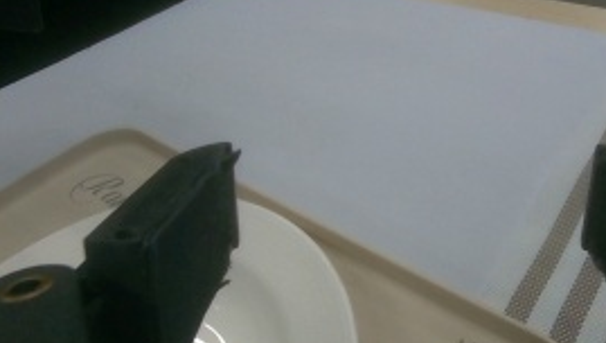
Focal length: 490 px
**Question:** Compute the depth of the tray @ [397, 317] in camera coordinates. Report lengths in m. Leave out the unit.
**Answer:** 0.246

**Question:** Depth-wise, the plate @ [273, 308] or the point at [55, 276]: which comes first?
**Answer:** point at [55, 276]

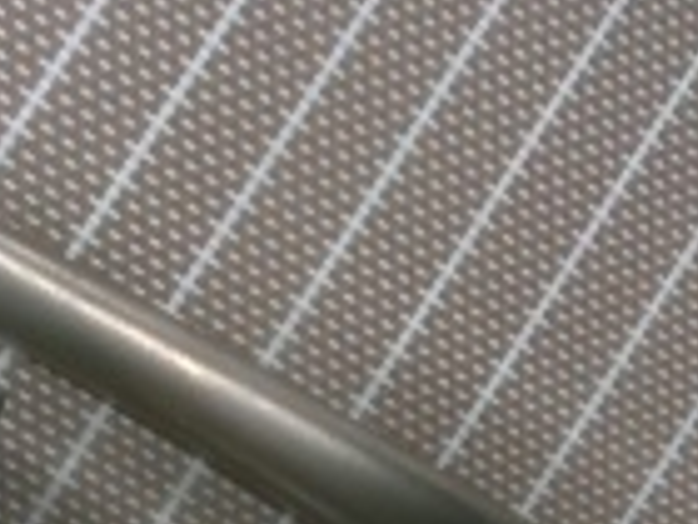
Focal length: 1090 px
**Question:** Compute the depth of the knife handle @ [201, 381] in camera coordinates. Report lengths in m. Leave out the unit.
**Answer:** 0.124

